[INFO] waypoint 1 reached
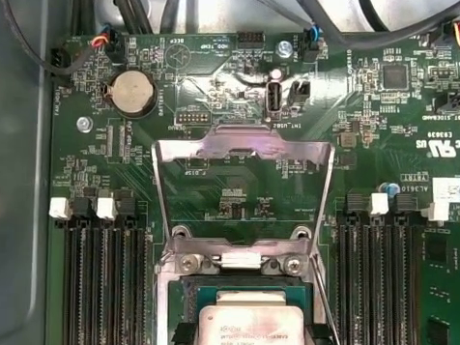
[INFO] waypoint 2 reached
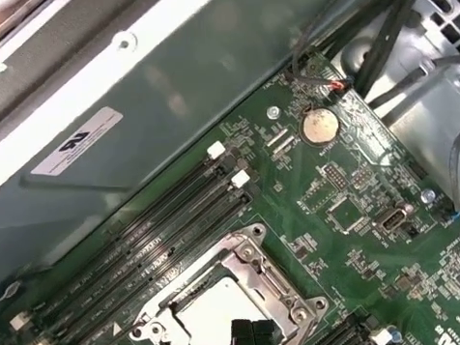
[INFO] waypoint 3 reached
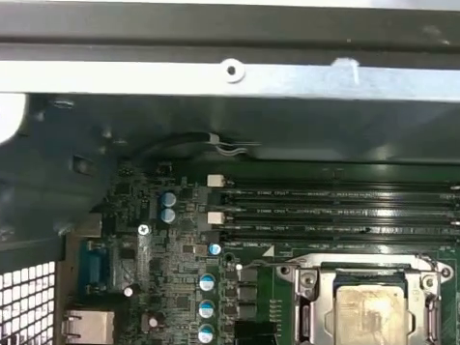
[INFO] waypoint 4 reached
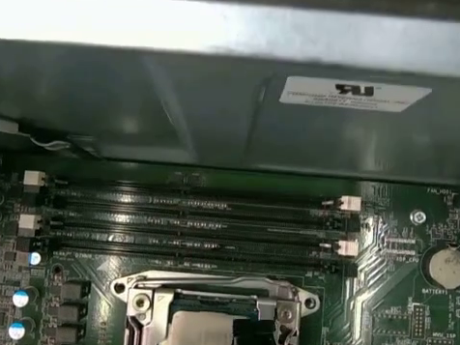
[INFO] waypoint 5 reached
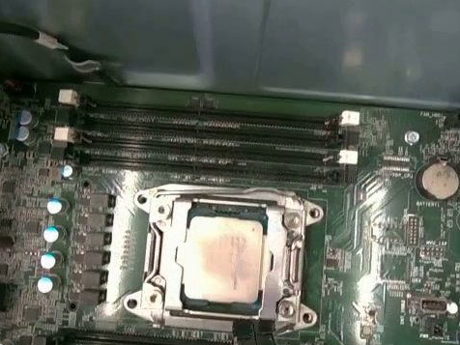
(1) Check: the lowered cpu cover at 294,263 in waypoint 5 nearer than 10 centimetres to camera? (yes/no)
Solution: no
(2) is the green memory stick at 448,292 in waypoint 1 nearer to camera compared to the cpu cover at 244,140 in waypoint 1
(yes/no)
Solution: yes
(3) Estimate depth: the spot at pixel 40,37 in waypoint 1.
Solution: 17.7 centimetres
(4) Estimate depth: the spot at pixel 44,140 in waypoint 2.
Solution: 7.9 centimetres
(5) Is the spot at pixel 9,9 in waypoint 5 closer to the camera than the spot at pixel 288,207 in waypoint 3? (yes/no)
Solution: yes
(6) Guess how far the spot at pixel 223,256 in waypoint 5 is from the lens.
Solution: 19.7 centimetres
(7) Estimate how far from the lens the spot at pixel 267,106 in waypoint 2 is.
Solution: 22.6 centimetres
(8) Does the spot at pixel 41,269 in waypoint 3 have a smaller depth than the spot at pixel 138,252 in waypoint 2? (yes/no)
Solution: yes
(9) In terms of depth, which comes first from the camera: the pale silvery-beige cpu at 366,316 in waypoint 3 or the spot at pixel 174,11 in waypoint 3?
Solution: the spot at pixel 174,11 in waypoint 3
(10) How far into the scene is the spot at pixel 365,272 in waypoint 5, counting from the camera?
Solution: 20.4 centimetres
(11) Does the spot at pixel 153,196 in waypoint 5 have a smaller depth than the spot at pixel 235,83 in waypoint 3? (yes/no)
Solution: no
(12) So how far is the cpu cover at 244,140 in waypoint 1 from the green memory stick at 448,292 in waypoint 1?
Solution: 10.4 centimetres
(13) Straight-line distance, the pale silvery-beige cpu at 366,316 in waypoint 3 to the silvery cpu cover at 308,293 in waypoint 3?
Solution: 3.4 centimetres
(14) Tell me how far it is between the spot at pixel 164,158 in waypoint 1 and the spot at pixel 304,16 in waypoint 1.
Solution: 10.2 centimetres
